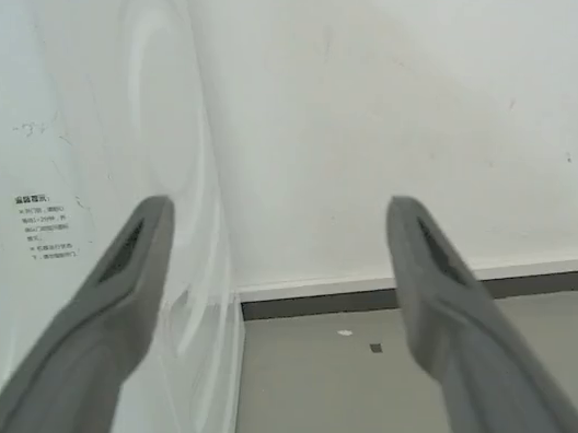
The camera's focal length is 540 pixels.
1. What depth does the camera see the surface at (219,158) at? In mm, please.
Roughly 871 mm.
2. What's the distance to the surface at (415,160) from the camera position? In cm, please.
The surface at (415,160) sits about 87.0 cm away.
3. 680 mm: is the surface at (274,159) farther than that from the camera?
yep
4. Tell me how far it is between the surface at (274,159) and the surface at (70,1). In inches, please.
Straight line: 21.8 in.
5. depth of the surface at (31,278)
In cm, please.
Looks like 35.9 cm.
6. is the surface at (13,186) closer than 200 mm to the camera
nope
